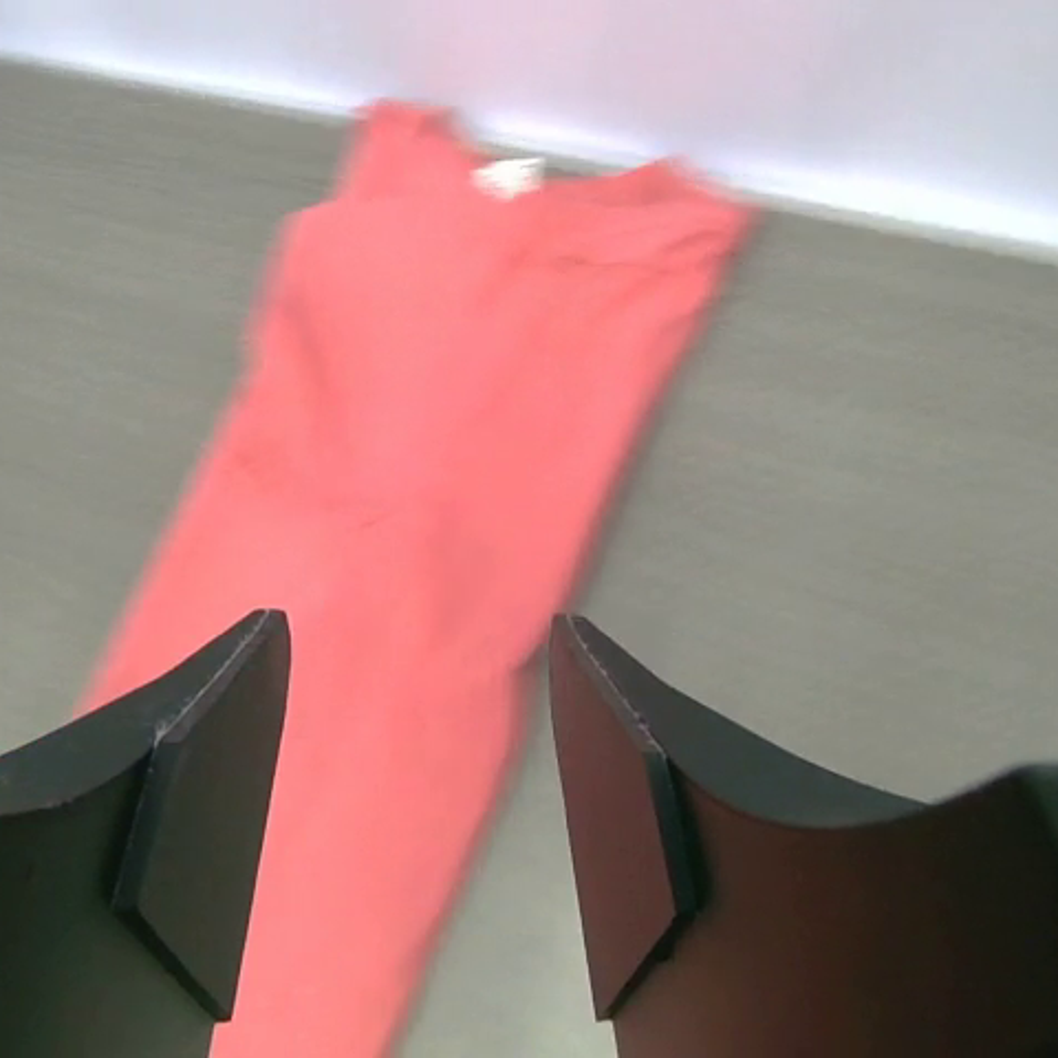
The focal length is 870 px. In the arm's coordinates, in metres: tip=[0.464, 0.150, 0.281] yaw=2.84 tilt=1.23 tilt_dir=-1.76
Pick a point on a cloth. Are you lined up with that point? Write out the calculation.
Cloth: pixel (466, 347)
Where the gripper would land if lowered vertically: (584, 756)
Gap right in the picture: about -0.050 m
Gap up in the picture: about 0.208 m
Picture right, in the arm's axes = (cos(yaw), sin(yaw)) = (cos(2.84), sin(2.84)) = (-0.955, 0.297)
Picture up, in the arm's axes = (-sin(yaw), cos(yaw)) = (-0.297, -0.955)
Move = gap right * picture right + gap up * picture up = -0.050 * (-0.955, 0.297) + 0.208 * (-0.297, -0.955) = (-0.014, -0.213) m
Goal = tip + move = (0.464, 0.150) + (-0.014, -0.213) = (0.450, -0.063) m
Distance to move = sqrt((-0.014)^2 + (-0.213)^2) = 0.213 m
Lined up (within 0.02 m)? 0.213 >= 0.02, so no
